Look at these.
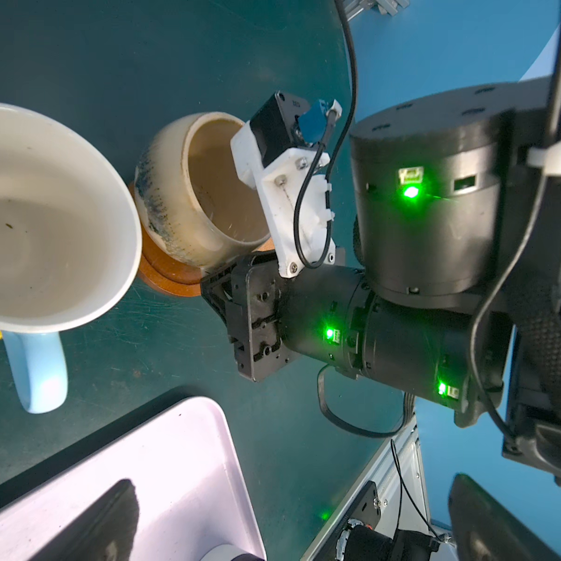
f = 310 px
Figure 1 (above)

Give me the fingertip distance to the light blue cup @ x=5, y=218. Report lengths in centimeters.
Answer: 22.4 centimetres
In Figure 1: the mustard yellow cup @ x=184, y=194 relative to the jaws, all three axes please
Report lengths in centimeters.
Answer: Left by 6.7 centimetres, then up by 5.9 centimetres, then forward by 15.0 centimetres
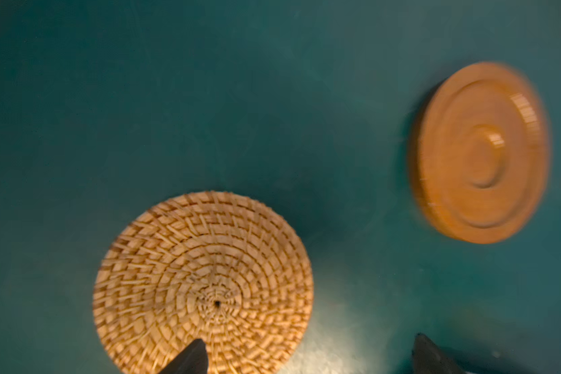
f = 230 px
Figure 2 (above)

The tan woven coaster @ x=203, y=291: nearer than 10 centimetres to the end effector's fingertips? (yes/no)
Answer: Yes
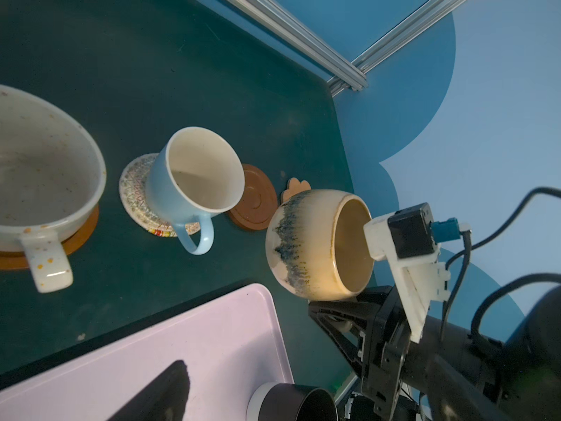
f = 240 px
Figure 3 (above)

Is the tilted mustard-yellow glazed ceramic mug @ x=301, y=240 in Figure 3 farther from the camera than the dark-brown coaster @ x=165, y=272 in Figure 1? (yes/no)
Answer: No
